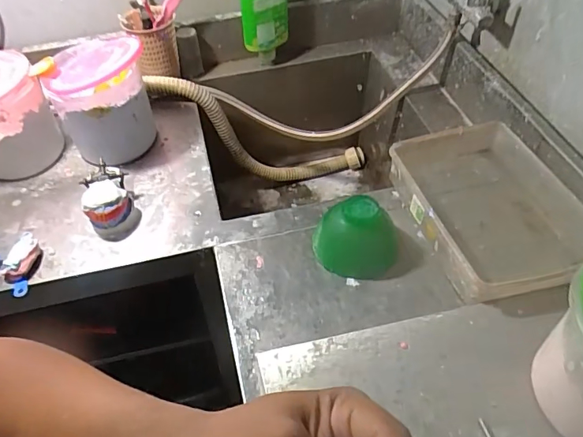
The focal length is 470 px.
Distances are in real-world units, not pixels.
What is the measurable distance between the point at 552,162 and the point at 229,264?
485mm

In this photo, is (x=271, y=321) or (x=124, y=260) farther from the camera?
(x=124, y=260)

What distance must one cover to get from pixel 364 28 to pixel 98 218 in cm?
70.5

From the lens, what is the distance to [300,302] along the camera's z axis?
0.632 m

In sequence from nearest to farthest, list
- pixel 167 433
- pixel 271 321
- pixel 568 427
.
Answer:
pixel 167 433, pixel 568 427, pixel 271 321

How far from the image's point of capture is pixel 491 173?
74.6 centimetres

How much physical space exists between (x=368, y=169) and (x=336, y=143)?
10.7cm

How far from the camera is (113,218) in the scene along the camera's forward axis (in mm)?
681

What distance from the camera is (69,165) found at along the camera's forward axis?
81.7 centimetres

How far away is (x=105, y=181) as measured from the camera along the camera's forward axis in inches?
28.03

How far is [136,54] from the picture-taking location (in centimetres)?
68.3

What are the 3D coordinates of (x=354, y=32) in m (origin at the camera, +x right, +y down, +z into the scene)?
(0.136, -0.405, 1.038)

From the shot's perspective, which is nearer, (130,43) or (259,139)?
(130,43)

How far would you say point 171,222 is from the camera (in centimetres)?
72.6

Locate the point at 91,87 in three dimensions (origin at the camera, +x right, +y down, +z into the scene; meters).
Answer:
(-0.298, -0.195, 0.680)

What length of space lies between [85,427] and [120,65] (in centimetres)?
55.4

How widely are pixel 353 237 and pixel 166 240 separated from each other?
283 mm

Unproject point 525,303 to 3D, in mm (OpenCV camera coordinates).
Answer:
(288, 105, 605)

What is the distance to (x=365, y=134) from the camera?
117.3cm

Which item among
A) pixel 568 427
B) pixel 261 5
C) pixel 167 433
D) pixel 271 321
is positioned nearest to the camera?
pixel 167 433

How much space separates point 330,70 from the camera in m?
1.083

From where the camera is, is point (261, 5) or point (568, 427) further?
point (261, 5)

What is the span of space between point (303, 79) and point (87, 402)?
3.113 feet
